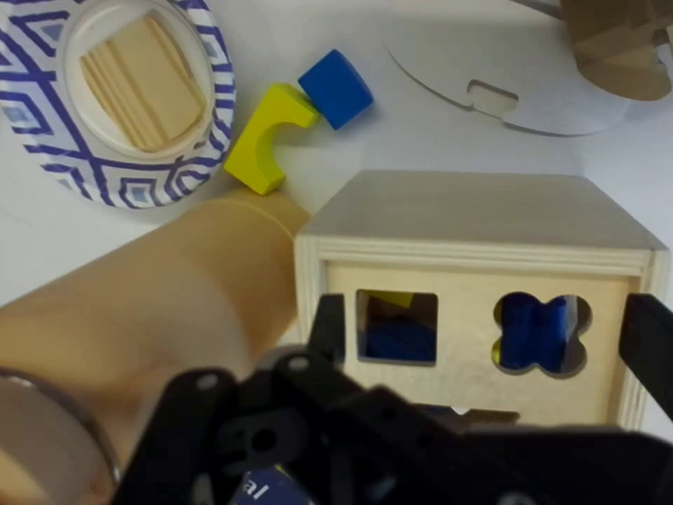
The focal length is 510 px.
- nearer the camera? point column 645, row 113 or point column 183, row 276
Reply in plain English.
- Point column 183, row 276, by the look of it.
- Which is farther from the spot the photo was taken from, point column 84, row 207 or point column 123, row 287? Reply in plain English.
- Point column 84, row 207 is further away.
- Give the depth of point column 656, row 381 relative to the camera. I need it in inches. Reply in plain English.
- Point column 656, row 381 sits about 5.2 in away.
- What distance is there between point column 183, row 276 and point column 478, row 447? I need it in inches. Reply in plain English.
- roughly 6.5 in
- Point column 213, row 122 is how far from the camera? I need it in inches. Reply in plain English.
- Roughly 11.9 in.
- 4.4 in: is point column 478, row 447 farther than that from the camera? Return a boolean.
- false
